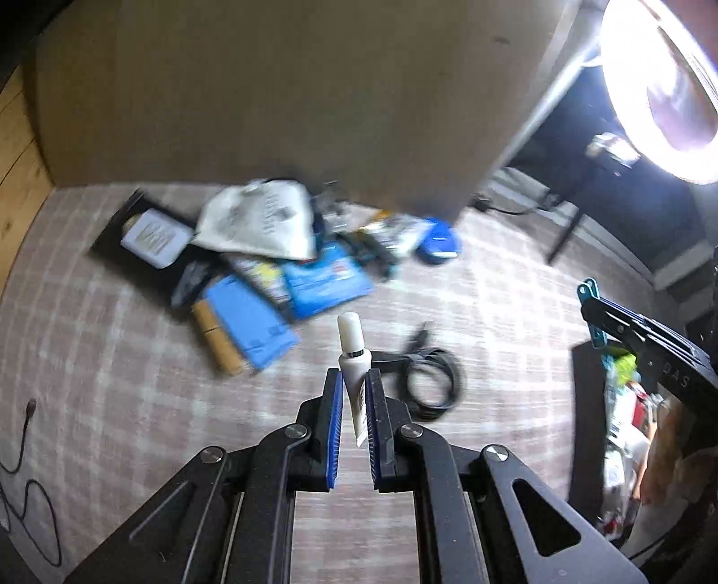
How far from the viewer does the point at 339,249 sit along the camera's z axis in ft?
0.720

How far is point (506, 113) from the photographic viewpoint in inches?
6.39

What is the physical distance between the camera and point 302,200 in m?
0.218

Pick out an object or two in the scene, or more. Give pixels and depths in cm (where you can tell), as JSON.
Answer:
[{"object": "black cable coil", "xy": [431, 378]}, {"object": "small white tube", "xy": [353, 355], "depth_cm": 12.7}]

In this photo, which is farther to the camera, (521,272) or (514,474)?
(521,272)

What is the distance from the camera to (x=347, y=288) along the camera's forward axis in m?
0.210

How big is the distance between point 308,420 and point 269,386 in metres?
0.097

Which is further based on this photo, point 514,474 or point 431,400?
point 431,400

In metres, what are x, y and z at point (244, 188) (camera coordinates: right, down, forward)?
(-0.098, -0.099, 0.211)

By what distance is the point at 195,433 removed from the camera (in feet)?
0.495

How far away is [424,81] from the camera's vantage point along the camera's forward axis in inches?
6.01

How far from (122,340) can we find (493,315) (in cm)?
33.8

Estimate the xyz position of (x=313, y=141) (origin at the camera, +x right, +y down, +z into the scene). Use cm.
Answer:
(-3.7, -13.5, 20.2)

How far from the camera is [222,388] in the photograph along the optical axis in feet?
0.550

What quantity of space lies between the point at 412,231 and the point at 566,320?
0.842 ft

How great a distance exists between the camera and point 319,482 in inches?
2.60

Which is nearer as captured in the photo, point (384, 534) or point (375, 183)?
point (384, 534)

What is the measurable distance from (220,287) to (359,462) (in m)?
0.165
